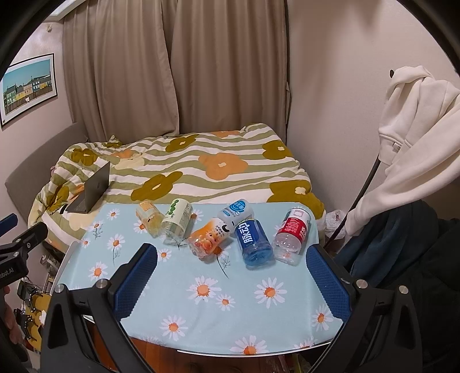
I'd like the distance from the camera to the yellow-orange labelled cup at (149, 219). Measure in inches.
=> roughly 16.0 inches
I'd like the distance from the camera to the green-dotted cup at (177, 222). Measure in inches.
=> roughly 15.6 inches
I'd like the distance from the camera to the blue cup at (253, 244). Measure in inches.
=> roughly 13.3 inches
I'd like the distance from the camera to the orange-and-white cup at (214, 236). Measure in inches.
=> roughly 14.7 inches
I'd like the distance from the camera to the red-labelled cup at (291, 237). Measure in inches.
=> roughly 13.7 inches
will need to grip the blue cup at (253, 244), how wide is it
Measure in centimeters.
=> roughly 5.7 centimeters
